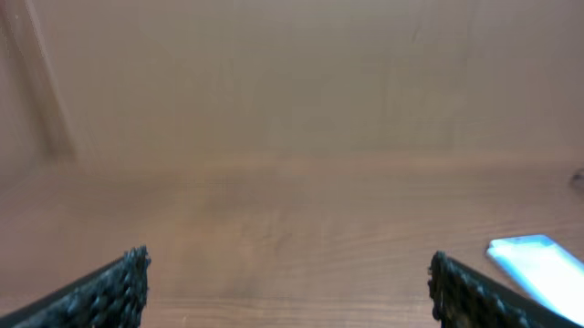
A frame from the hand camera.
The phone is located 353 mm from the end effector's fingertips.
